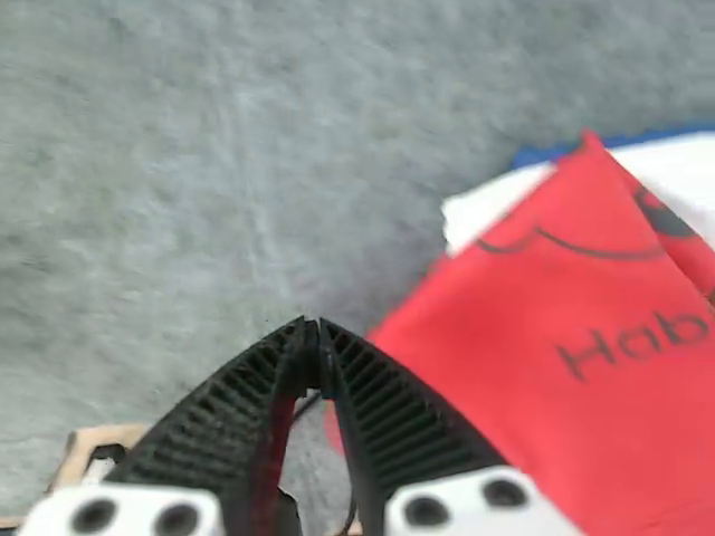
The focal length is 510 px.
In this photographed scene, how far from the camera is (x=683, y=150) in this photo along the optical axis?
20.2 cm

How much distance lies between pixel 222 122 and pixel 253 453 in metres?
0.160

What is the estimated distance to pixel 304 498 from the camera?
0.291 m

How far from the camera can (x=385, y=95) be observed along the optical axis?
8.28 inches

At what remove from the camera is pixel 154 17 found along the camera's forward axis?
0.198 m

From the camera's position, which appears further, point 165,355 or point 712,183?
point 165,355

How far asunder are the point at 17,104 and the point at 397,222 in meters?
0.167

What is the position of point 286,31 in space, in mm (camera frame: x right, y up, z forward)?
(-26, 91, 201)

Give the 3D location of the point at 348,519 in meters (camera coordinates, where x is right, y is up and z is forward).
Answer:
(-0.002, -0.147, 0.290)

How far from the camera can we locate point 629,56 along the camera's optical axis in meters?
0.206

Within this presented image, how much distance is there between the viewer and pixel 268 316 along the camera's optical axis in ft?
0.812

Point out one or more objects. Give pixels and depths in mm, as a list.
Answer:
- red shirt (558, 335): 205 mm

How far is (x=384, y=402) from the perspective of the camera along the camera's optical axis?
0.336ft

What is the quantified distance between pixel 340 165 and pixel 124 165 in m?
0.093

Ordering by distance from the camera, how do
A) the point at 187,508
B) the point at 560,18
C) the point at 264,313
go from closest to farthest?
the point at 187,508 < the point at 560,18 < the point at 264,313

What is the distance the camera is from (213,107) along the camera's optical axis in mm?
212

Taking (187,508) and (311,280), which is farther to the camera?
(311,280)

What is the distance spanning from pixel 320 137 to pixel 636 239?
0.129m
